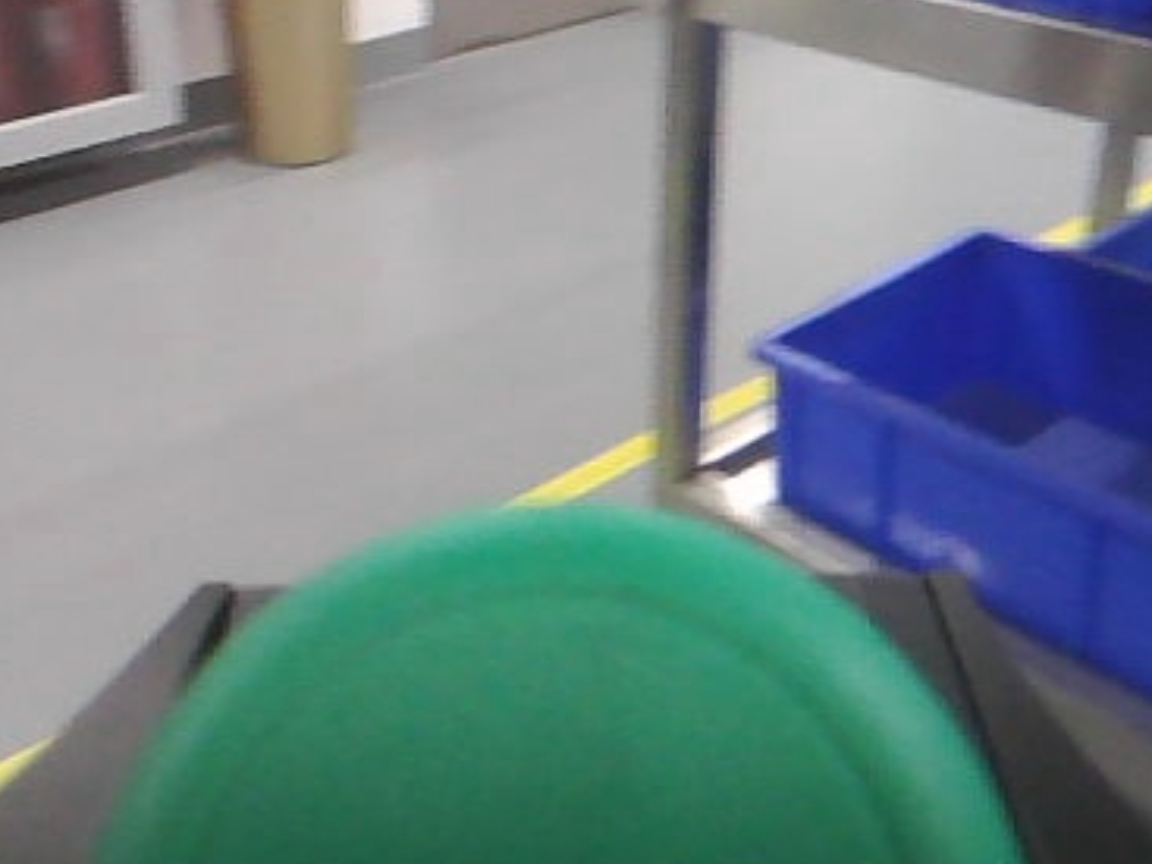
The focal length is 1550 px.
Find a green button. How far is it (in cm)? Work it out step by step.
Location: (554, 862)
Endpoints: (120, 807), (999, 807)
Size in pixels = 999 - 120 = 879 px
Physical size: about 4.2 cm
Depth = focal length * physical size / size in pixels = 1550 * 4.2 / 879 = 7.4 cm
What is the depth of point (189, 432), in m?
2.352
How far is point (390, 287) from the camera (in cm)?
281.8
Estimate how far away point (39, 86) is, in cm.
309.8
